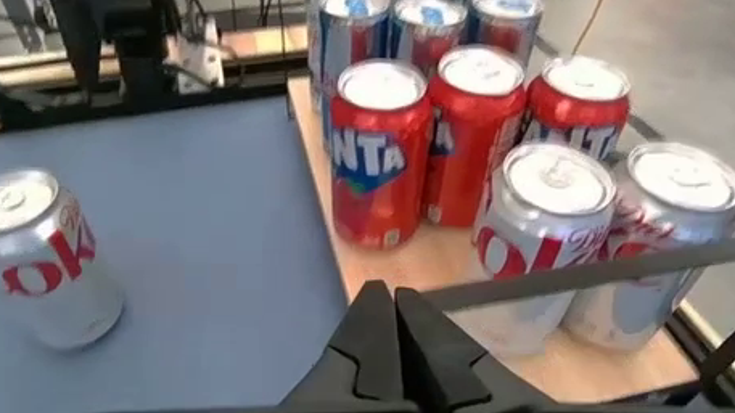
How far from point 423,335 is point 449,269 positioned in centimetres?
29.6

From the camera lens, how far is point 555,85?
0.333 meters

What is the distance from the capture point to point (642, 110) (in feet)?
7.088

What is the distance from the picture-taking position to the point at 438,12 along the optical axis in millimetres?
378

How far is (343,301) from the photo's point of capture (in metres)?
0.404

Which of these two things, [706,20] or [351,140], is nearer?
[351,140]

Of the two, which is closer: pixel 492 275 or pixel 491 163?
pixel 492 275

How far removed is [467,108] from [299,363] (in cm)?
20.6

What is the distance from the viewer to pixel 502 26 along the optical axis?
15.15 inches

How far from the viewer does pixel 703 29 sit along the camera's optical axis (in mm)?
2774

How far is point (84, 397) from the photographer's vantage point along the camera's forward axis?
1.097ft

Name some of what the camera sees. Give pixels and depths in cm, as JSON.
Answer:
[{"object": "black rail", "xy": [661, 257], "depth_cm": 21.0}]

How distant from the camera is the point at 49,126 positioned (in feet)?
1.831

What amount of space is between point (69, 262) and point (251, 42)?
0.443 meters

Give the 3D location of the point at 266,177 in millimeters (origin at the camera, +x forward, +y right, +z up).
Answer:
(509, -100, 28)

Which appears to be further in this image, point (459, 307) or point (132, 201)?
point (132, 201)

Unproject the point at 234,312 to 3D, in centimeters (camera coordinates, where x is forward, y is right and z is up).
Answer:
(39.0, -10.2, -8.1)

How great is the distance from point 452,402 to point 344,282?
1.004 ft
